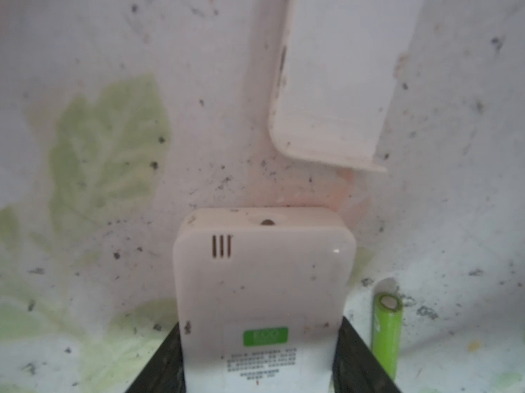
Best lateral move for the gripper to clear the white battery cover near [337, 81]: left.
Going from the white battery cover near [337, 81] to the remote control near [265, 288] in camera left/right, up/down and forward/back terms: 2.0 centimetres left, 5.5 centimetres down and 0.4 centimetres forward.
